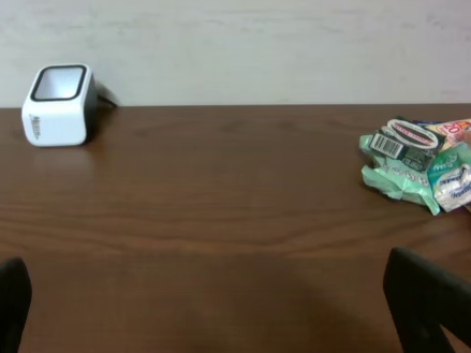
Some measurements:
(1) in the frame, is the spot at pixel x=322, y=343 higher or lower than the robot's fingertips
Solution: lower
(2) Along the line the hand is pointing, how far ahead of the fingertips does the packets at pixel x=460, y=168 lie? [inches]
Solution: 10.0 inches
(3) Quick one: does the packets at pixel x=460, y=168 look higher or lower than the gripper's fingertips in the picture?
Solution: higher
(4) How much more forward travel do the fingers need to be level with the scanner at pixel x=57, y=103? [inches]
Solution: 15.5 inches
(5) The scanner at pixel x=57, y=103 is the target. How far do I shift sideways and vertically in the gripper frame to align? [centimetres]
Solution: left by 19.9 centimetres, then down by 5.9 centimetres
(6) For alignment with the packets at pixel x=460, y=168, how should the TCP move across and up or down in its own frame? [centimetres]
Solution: right by 27.1 centimetres, then down by 8.8 centimetres
